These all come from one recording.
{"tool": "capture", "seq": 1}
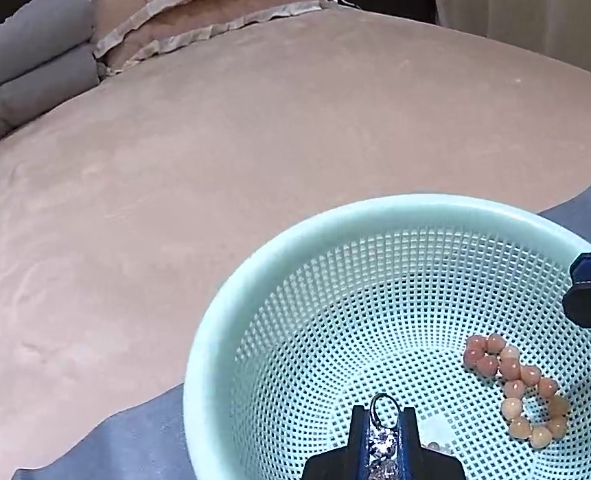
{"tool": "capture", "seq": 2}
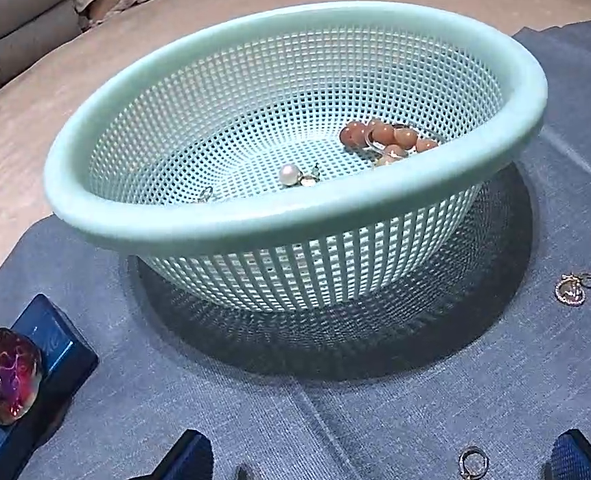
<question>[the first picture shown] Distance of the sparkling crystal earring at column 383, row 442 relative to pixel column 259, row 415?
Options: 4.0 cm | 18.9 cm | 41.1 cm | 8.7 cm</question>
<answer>8.7 cm</answer>
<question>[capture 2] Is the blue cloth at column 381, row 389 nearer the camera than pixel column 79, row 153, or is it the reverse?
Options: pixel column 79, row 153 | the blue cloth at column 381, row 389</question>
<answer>the blue cloth at column 381, row 389</answer>
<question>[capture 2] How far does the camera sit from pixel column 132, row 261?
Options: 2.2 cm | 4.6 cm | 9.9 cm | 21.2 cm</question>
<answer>21.2 cm</answer>
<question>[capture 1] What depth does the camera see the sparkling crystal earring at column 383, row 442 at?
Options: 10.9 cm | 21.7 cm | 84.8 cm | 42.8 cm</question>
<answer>10.9 cm</answer>
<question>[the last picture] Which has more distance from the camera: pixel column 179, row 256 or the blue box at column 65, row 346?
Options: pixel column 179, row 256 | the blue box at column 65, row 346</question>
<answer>the blue box at column 65, row 346</answer>
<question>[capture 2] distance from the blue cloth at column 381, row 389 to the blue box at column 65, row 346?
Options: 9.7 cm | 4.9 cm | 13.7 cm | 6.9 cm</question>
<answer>13.7 cm</answer>
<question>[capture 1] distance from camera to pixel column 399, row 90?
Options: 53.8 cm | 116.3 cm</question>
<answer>53.8 cm</answer>
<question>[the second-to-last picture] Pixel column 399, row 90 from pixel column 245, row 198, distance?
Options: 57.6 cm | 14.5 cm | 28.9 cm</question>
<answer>28.9 cm</answer>
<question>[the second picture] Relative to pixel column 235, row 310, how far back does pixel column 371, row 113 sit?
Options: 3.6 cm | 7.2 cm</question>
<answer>7.2 cm</answer>
